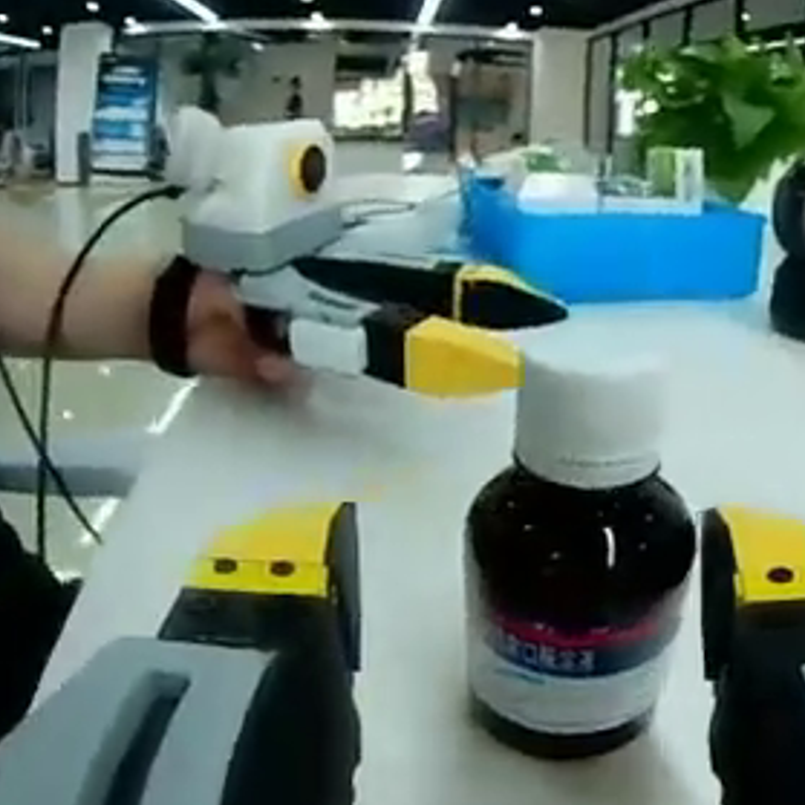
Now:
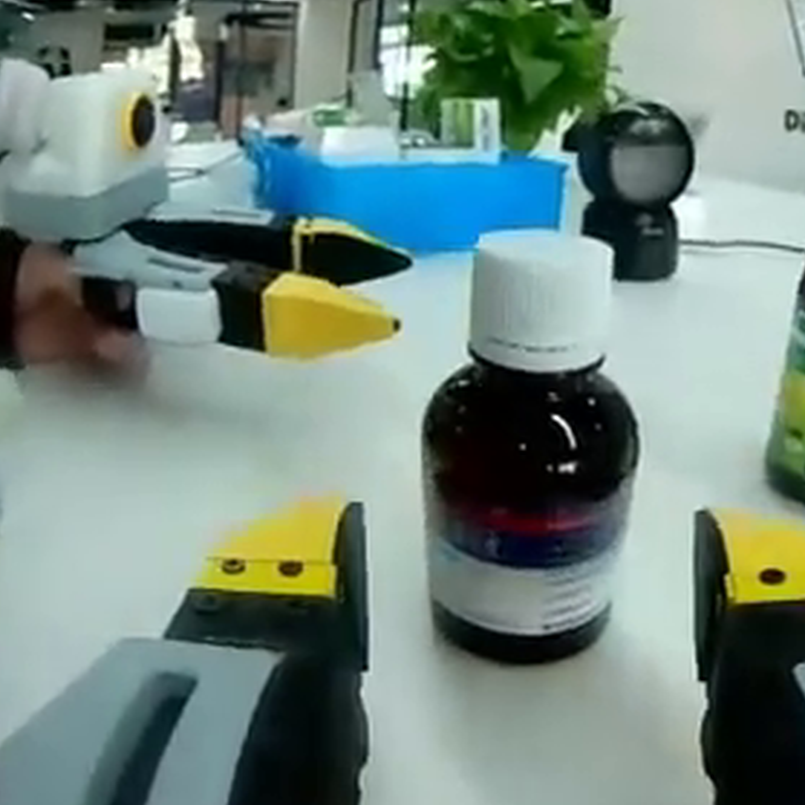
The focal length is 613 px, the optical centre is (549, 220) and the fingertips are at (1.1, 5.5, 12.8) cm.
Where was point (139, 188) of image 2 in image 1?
[305, 229]
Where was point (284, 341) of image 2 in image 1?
[422, 380]
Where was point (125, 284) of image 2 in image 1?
[283, 314]
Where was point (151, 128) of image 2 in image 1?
[322, 175]
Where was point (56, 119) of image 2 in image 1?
[230, 163]
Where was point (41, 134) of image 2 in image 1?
[216, 175]
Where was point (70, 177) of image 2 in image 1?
[241, 215]
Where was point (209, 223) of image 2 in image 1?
[372, 264]
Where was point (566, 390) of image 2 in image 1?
[614, 506]
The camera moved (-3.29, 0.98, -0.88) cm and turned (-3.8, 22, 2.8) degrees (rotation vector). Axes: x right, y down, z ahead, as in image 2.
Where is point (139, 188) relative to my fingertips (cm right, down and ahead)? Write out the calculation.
Match in image 1: (305, 229)
Lens distortion: too large to triangulate
Depth ≈ 22.7 cm
Right of the camera ≈ -18.2 cm
Down from the camera ≈ -1.4 cm
From the fingertips = (right, down, depth) − fingertips = (-18.2, -1.4, 22.7) − (1.1, 5.5, 12.8) = (-19.3, -6.9, 9.9) cm
If I closed now, would that point be between the fingertips? no
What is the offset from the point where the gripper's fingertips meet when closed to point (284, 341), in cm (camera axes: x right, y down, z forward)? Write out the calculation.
Match in image 1: (422, 380)
Lens distortion: too large to triangulate
Depth ≈ 20.1 cm
Right of the camera ≈ -9.5 cm
Down from the camera ≈ 4.3 cm
From the fingertips = (right, down, depth) − fingertips = (-9.5, 4.3, 20.1) − (1.1, 5.5, 12.8) = (-10.6, -1.2, 7.3) cm
If I closed now, would that point be between the fingertips? no
